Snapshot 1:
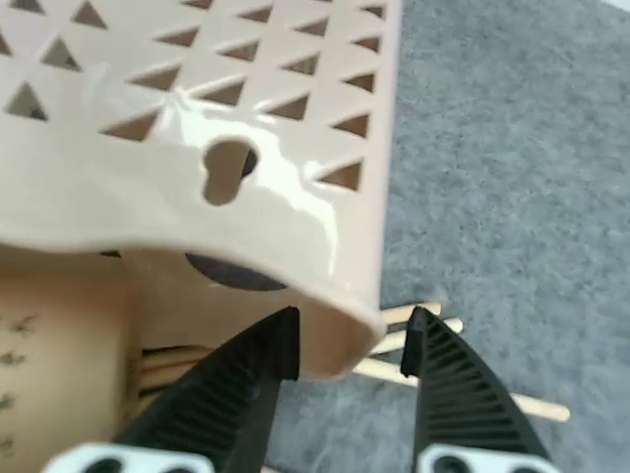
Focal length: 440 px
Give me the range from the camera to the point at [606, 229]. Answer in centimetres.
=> 20.2 centimeters
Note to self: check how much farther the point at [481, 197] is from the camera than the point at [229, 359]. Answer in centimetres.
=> 9.7 centimeters
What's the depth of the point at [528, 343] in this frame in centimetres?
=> 17.5 centimeters
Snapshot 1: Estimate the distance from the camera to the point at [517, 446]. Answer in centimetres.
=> 7.9 centimeters
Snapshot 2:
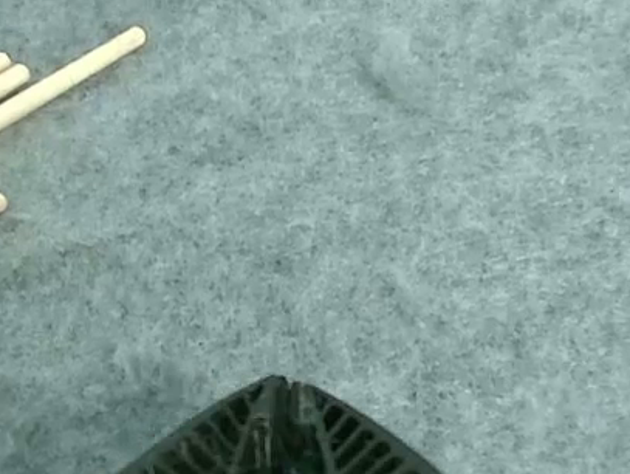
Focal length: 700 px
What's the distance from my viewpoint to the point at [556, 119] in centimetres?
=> 18.9 centimeters
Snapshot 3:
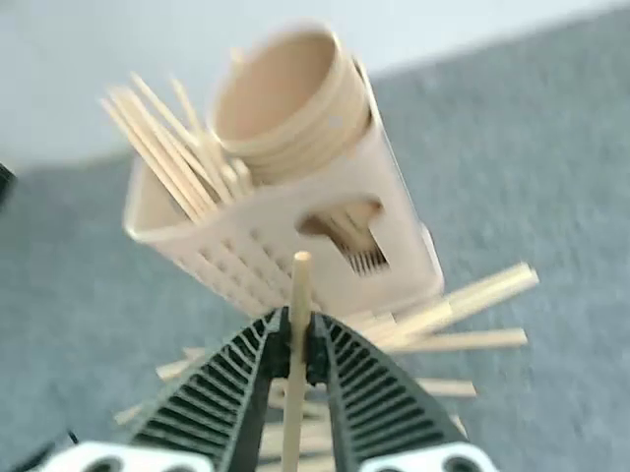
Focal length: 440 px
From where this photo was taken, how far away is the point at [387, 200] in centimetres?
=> 23.7 centimeters
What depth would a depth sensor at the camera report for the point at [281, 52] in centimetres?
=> 23.0 centimeters
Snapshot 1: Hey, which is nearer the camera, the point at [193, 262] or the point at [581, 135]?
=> the point at [193, 262]
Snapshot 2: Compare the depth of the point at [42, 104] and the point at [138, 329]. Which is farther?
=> the point at [42, 104]
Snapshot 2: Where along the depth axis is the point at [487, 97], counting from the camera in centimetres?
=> 19.4 centimeters
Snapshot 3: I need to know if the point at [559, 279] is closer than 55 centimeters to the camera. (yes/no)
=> yes
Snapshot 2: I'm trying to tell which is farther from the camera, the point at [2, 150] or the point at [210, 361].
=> the point at [2, 150]
